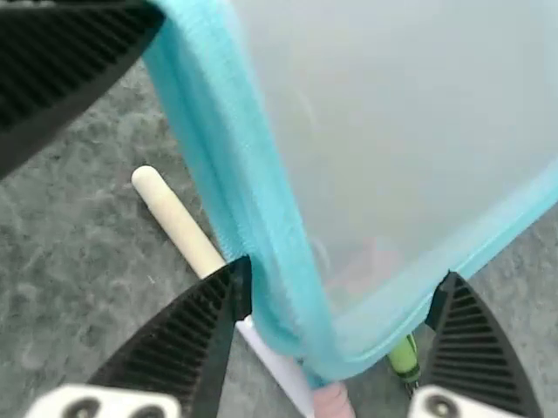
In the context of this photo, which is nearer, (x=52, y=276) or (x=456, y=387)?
(x=456, y=387)

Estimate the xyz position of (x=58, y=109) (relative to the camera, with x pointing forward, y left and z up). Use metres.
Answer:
(0.092, 0.053, 0.023)

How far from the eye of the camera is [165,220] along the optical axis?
6.76 inches

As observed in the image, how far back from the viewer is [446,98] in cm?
20.6

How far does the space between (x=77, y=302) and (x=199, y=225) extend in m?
0.059

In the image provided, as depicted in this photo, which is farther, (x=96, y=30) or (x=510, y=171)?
(x=510, y=171)

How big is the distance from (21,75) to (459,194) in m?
0.196

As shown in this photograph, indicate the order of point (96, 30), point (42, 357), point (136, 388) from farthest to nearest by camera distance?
point (42, 357), point (96, 30), point (136, 388)

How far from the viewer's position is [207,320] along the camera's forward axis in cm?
9.9

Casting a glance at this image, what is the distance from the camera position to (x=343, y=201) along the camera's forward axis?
6.91 inches

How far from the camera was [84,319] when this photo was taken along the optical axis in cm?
16.6

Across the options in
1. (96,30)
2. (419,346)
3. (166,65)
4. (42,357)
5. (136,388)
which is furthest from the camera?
(419,346)

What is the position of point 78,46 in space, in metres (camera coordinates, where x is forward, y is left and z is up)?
(0.099, 0.052, 0.041)

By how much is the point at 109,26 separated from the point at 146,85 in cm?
7.7

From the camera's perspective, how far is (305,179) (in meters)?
0.169

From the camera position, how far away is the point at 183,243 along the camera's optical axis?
0.566 ft

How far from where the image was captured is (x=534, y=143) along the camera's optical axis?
0.745ft

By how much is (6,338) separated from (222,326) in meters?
0.116

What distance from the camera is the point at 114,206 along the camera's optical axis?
0.565 feet

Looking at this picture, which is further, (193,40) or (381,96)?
(381,96)

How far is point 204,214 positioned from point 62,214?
0.193 feet

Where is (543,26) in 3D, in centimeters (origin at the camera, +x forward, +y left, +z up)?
(23.5, -15.4, 11.0)

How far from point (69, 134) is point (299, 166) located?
0.100m
